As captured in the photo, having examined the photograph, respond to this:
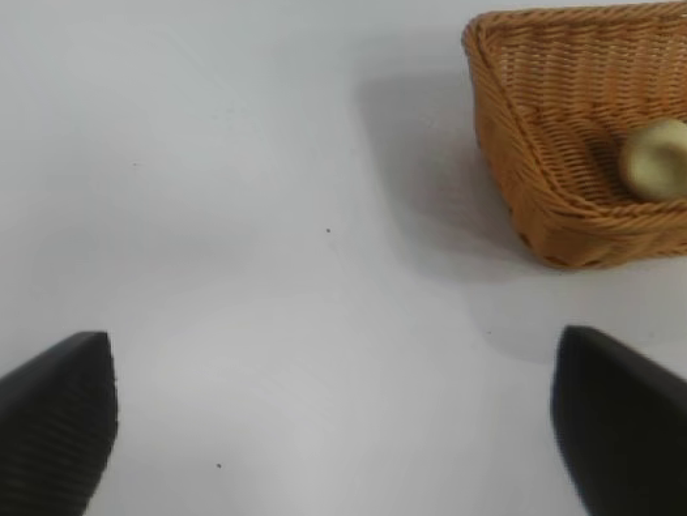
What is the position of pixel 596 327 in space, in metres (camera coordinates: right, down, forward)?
(0.157, 0.043, 0.423)

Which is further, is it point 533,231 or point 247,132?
point 247,132

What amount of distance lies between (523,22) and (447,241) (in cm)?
16.6

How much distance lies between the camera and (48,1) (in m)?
0.60

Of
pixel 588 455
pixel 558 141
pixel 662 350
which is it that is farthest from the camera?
pixel 558 141

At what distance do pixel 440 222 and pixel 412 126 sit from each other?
0.10 m

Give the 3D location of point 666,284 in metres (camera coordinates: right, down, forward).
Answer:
(0.213, 0.017, 0.448)

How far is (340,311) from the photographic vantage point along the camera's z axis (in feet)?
1.38

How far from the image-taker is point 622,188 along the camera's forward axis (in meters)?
0.49

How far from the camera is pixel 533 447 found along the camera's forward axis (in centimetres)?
37.2

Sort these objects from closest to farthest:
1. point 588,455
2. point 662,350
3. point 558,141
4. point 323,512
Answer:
point 588,455 → point 323,512 → point 662,350 → point 558,141

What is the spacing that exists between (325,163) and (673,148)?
0.784ft

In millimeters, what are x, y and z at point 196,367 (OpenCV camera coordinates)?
(-84, 63, 391)

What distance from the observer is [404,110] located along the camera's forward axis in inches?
21.52

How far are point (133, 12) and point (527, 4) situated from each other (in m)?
0.37

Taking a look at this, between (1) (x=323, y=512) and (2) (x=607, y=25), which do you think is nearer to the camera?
(1) (x=323, y=512)

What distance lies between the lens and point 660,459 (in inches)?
3.57

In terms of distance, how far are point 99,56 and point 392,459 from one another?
0.41 meters

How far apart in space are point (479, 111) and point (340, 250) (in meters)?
0.14

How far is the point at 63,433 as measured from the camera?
0.10m

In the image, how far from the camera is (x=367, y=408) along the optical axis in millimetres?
381

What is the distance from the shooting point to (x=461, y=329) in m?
0.42
